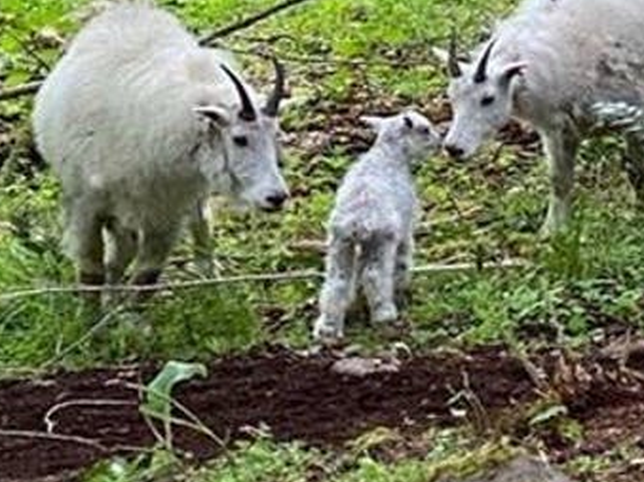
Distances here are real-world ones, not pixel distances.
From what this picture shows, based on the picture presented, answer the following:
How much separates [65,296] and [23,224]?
882mm

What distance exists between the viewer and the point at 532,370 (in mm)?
7168

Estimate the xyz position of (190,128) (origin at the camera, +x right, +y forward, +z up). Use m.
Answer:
(-0.59, 10.07, 0.51)

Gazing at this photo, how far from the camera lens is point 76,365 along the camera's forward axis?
9.50 m

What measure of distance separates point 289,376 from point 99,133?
2.29 metres

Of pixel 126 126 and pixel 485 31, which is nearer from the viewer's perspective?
pixel 126 126

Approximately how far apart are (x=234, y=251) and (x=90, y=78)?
1.39 metres

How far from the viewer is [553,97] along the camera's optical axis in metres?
11.3

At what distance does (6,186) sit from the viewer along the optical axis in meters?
12.9

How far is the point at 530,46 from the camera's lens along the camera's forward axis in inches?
448

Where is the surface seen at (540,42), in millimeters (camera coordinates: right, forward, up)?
(1112, 11383, 1011)

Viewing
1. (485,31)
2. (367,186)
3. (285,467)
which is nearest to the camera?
(285,467)

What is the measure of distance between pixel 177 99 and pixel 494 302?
1862mm

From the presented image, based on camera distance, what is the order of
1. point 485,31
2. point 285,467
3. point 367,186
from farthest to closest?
point 485,31, point 367,186, point 285,467

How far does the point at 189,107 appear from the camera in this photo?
10.1 m

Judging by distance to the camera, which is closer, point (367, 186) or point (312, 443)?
point (312, 443)

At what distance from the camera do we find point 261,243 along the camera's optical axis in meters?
11.5

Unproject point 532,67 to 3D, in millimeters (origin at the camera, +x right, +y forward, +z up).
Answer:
(1065, 11292, 878)

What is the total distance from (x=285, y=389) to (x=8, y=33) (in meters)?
5.75

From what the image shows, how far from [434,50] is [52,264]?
4.01 m

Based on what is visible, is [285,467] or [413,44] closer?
[285,467]

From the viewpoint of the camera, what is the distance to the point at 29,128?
13.2 meters

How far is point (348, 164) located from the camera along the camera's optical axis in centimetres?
1253
